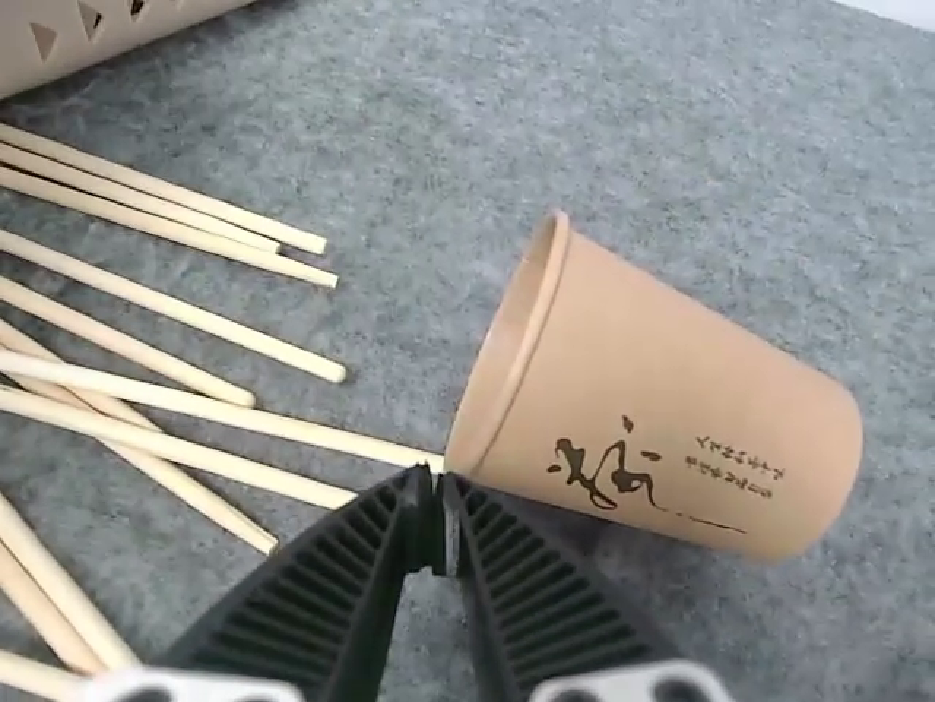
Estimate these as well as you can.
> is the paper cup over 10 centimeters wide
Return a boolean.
False
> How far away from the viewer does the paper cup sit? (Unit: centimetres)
12.7
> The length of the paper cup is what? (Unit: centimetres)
8.7
